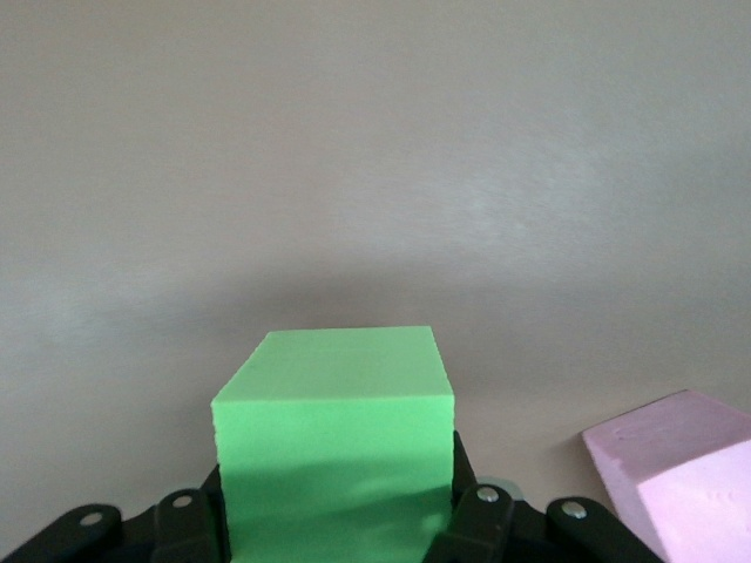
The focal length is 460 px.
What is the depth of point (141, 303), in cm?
25.9
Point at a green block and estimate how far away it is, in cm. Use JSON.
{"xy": [335, 419], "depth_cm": 11.3}
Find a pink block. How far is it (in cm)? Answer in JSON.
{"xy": [671, 458], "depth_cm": 19.8}
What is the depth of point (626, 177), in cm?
23.8
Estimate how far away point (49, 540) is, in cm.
9.7
